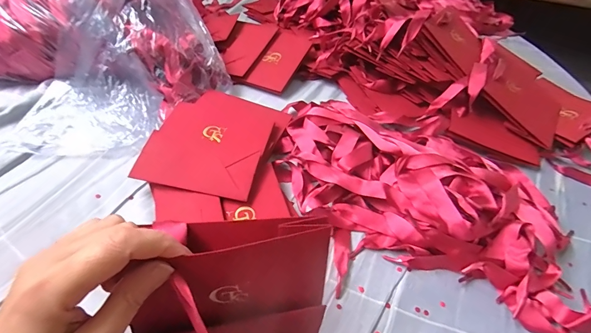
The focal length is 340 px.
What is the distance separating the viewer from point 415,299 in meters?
0.34

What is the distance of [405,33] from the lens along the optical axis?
517 mm

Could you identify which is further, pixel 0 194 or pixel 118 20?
pixel 118 20

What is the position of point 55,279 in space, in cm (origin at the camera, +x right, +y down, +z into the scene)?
(-11.2, 5.3, 15.8)

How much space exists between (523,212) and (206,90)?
45.1 centimetres

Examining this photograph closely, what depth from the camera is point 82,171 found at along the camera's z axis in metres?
0.41

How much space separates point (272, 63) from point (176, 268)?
1.520ft

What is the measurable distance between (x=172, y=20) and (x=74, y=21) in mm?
127

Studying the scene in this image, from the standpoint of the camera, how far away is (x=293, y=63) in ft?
1.97

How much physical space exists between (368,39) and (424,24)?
0.09 meters

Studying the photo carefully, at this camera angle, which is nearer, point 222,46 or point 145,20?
point 145,20

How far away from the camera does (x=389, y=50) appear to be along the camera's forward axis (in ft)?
1.78

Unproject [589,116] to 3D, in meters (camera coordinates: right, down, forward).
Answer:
(0.459, -0.079, 0.528)

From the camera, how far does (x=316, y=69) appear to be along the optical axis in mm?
593

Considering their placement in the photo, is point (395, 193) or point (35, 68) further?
point (35, 68)

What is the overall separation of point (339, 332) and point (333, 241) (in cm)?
8.9

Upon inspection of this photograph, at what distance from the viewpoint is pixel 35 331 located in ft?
0.51

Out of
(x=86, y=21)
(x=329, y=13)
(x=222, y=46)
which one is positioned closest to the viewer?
(x=86, y=21)

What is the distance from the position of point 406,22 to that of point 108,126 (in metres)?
0.46

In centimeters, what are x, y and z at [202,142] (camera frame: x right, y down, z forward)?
(-11.7, -3.0, 42.5)

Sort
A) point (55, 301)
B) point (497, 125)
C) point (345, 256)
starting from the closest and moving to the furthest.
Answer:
point (55, 301)
point (345, 256)
point (497, 125)

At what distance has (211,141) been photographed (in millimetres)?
427

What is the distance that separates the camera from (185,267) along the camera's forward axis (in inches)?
7.94
